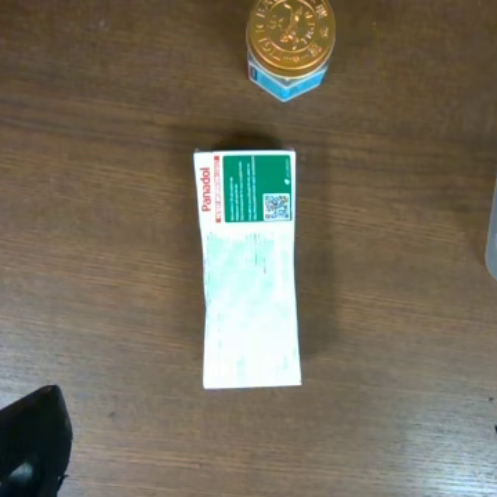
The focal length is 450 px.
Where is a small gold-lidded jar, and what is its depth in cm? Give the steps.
Position in the image: (290, 32)
Endpoints: (249, 51), (333, 51)
Size in the image = 333 − 249 = 84 px
Real size ≈ 3.8 cm
Distance from the camera = focal length × real size / size in the image = 450 × 3.8 / 84 = 20.4 cm
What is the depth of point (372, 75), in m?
0.252
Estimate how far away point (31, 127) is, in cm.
24.3
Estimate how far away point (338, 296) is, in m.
0.259
